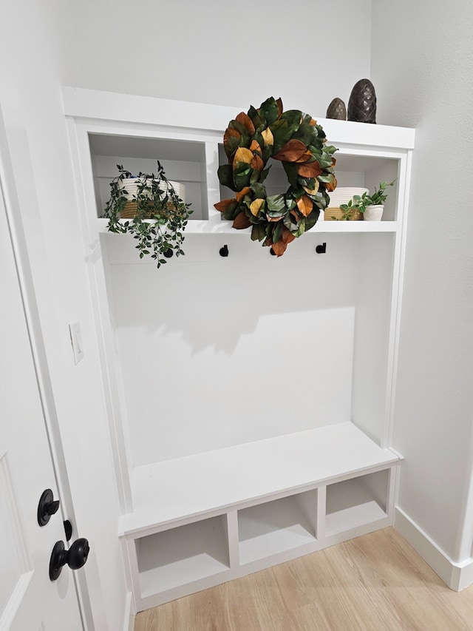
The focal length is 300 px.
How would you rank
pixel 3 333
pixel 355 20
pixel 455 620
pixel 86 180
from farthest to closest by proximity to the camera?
pixel 355 20 > pixel 455 620 > pixel 86 180 > pixel 3 333

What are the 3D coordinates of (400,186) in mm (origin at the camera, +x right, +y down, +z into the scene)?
(752, -588, 1361)

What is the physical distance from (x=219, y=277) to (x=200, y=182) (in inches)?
17.3

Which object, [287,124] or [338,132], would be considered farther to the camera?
[338,132]

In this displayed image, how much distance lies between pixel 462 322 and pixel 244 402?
1069 millimetres

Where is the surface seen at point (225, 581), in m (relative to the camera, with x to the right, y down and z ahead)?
(-0.05, 1.22, 1.36)

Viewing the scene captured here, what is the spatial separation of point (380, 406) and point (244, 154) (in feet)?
4.66

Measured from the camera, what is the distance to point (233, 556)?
135 centimetres

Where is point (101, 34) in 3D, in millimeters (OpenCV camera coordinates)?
(-527, -1098, 1164)

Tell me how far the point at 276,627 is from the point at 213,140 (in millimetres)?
1921

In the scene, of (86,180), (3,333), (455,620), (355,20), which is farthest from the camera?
(355,20)

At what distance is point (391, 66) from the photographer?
1387mm

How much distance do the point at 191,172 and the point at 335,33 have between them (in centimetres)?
99

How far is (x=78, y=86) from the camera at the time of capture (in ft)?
3.83

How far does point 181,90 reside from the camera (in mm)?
1285

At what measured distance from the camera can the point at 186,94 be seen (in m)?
1.29

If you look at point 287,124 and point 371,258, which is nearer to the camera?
point 287,124

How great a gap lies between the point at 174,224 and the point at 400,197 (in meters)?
1.05

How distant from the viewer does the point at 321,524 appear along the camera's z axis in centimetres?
147

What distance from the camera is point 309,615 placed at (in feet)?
4.03

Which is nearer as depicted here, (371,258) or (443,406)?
(443,406)

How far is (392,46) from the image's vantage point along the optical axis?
137cm

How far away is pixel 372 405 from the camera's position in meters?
1.68
